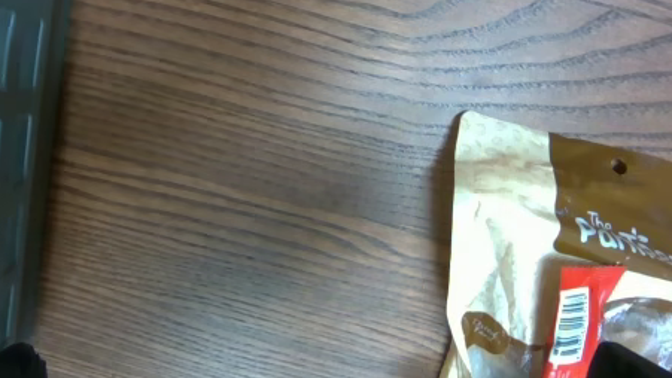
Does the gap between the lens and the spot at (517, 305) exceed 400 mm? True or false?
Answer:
False.
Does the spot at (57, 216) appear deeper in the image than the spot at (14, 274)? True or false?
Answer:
True.
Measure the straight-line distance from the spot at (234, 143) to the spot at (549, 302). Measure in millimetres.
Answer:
161 mm.
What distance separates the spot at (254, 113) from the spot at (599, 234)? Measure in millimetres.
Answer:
164 mm.
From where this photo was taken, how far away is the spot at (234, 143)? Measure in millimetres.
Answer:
236 mm.
